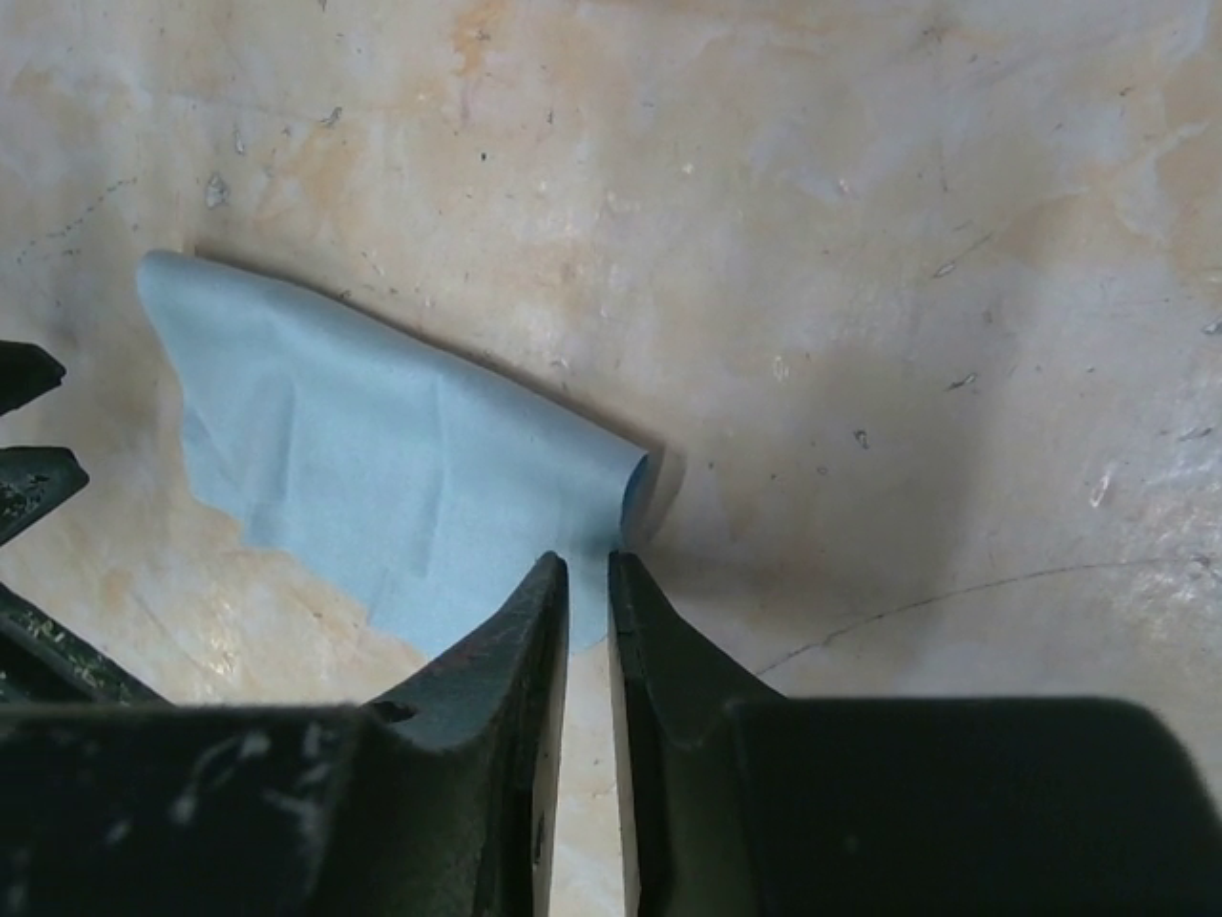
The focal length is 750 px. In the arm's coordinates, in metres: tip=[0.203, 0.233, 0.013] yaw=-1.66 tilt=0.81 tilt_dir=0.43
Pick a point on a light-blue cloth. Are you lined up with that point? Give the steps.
Light-blue cloth: at (363, 449)
Going straight down, the gripper lands at: (604, 558)
Gap right in the image ~ -0.062 m
Gap up in the image ~ 0.018 m
Image right, in the arm's axes = (cos(yaw), sin(yaw)) = (cos(-1.66), sin(-1.66)) = (-0.089, -0.996)
Image up, in the arm's axes = (-sin(yaw), cos(yaw)) = (0.996, -0.089)
Move = gap right * image right + gap up * image up = -0.062 * (-0.089, -0.996) + 0.018 * (0.996, -0.089) = (0.023, 0.060) m
New position = tip + move = (0.203, 0.233) + (0.023, 0.060) = (0.226, 0.293) m
Distance to move = sqrt(0.023**2 + 0.060**2) = 0.064 m
Lined up (within 0.02 m)? 0.064 >= 0.02, so no
